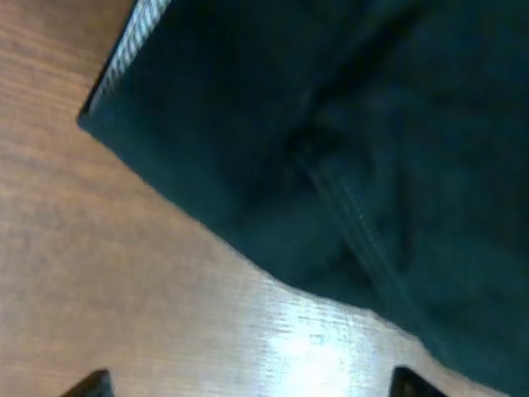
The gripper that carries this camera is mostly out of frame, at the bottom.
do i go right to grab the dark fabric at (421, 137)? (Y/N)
Y

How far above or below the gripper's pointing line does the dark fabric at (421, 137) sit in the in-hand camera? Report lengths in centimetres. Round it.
Up: 4 cm

